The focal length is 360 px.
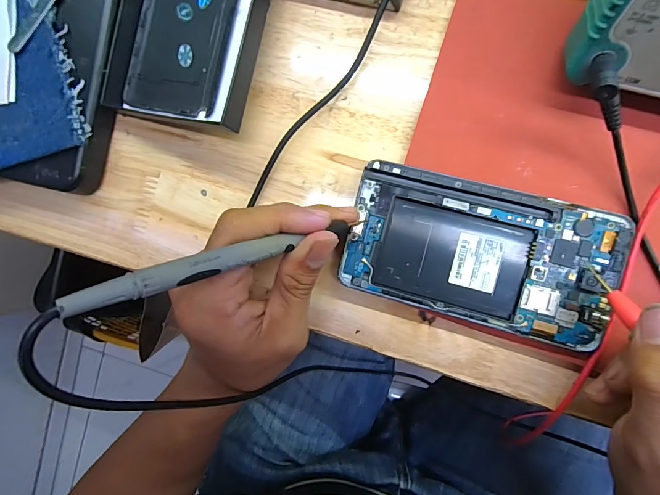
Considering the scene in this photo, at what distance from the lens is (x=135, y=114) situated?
24.2 cm

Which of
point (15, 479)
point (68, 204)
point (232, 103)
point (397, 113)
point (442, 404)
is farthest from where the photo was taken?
point (15, 479)

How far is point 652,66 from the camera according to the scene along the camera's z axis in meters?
0.161

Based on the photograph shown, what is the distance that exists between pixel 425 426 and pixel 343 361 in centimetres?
16.2

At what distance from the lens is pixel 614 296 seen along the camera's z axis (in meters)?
0.174

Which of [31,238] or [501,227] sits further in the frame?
[31,238]

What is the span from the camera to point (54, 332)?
1.024m

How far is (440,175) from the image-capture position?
20.3 centimetres

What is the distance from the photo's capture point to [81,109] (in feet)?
0.738

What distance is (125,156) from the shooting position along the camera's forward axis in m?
0.248

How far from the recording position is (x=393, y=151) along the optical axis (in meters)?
0.218

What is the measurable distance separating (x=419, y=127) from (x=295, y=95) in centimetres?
8.1

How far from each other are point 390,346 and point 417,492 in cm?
22.4

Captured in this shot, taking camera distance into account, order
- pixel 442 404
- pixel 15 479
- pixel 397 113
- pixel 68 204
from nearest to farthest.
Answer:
1. pixel 397 113
2. pixel 68 204
3. pixel 442 404
4. pixel 15 479

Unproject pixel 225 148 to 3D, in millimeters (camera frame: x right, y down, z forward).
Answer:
(-69, -65, 235)

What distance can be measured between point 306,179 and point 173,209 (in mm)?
95

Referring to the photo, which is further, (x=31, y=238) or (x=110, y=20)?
(x=31, y=238)

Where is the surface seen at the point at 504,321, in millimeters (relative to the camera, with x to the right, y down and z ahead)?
(99, 42, 203)

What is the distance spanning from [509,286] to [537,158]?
75 mm

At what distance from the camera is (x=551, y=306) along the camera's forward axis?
19.6 centimetres

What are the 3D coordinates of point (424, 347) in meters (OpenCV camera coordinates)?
(0.059, 0.062, 0.223)

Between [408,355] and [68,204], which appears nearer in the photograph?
[408,355]

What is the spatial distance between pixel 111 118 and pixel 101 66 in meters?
0.032
